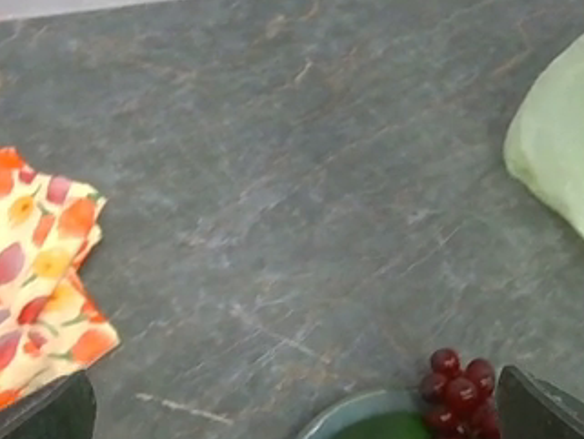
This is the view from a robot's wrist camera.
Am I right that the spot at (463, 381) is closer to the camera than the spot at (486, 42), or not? Yes
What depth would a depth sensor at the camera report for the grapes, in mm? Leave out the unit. 442
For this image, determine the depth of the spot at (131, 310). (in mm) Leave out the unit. 512
